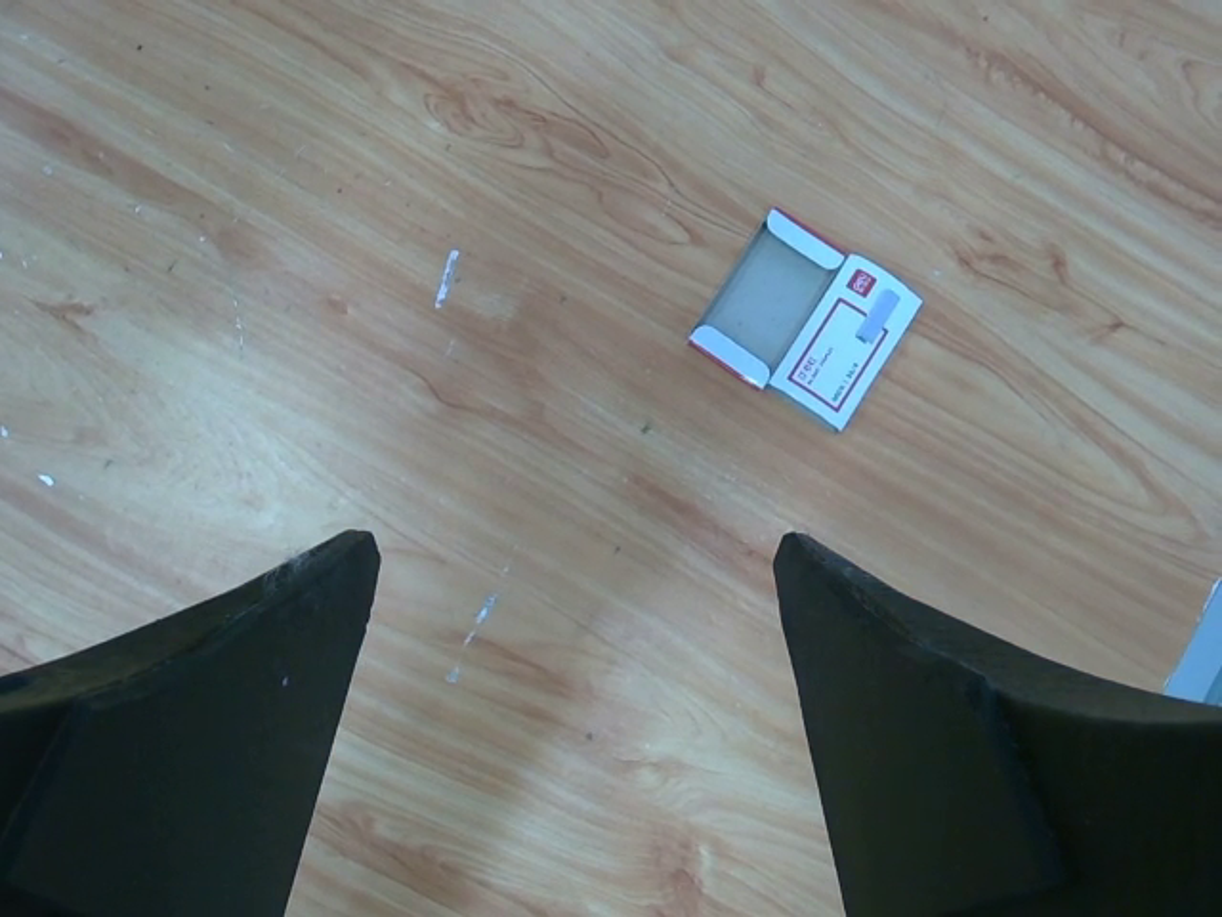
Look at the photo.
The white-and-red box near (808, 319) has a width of 7.6 centimeters.
